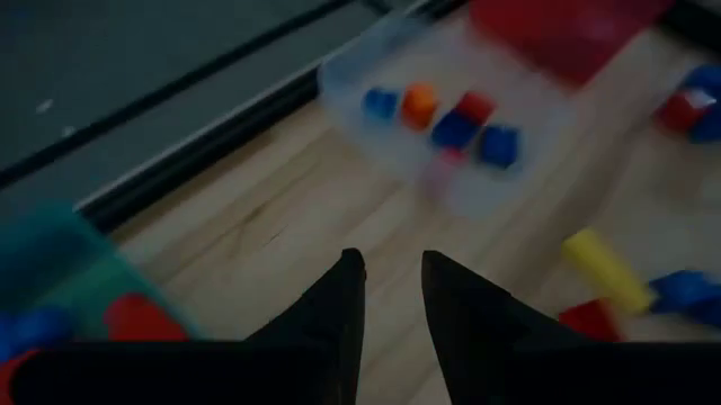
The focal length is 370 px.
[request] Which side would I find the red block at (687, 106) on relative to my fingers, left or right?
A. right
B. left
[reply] A.
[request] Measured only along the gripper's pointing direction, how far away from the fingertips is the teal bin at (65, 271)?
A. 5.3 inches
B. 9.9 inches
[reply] A.
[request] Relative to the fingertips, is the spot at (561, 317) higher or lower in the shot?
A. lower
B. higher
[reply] A.
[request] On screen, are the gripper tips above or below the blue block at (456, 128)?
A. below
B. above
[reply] A.
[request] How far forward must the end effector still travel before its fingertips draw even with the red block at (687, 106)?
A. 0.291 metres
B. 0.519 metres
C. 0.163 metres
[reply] A.
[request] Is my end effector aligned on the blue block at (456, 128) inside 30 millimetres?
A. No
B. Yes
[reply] A.
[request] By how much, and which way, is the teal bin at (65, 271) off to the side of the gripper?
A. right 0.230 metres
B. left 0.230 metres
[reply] B.
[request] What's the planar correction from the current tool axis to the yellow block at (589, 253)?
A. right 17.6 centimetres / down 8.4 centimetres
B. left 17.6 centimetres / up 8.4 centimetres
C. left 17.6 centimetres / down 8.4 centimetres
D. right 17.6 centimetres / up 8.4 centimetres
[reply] A.
